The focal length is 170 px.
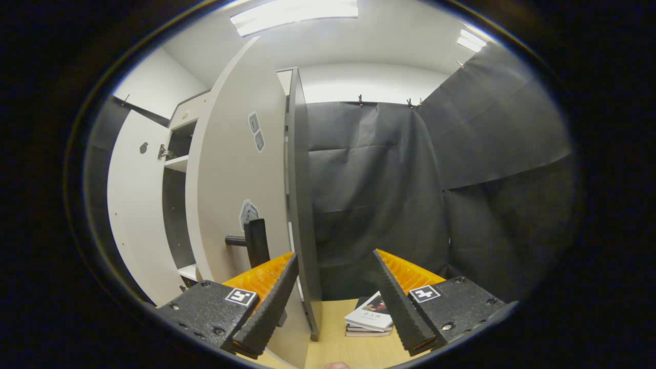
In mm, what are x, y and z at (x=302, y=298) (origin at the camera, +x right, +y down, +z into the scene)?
(-63, 295, 306)

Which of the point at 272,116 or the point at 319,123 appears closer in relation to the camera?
the point at 272,116

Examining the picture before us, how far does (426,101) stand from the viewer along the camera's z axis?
2.600 ft

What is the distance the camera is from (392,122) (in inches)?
35.88

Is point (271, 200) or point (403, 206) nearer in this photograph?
point (271, 200)

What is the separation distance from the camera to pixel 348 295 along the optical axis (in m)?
0.848

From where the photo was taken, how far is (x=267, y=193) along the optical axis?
24.7 centimetres

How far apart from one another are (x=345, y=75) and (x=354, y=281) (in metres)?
1.705

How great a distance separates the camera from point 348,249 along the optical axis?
87.6cm

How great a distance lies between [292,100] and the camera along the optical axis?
1.175 feet

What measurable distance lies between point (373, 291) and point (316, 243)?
1.805ft

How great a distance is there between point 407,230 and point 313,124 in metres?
0.895

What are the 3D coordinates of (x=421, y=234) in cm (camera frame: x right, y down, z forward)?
(54.0, 30.7, 82.8)

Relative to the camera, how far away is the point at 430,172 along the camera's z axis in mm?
833

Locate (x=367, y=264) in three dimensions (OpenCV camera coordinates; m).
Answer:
(0.229, 0.514, 0.866)

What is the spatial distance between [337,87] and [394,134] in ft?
1.904

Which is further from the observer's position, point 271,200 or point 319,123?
point 319,123

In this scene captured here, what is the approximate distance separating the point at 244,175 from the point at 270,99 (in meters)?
0.195

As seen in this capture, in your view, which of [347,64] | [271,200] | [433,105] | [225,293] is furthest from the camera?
[347,64]

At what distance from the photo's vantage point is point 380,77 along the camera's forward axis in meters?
1.022

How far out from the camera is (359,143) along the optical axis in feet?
2.948

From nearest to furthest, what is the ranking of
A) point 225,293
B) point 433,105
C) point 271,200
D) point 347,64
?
1. point 225,293
2. point 271,200
3. point 433,105
4. point 347,64

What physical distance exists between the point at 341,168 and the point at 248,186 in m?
0.730
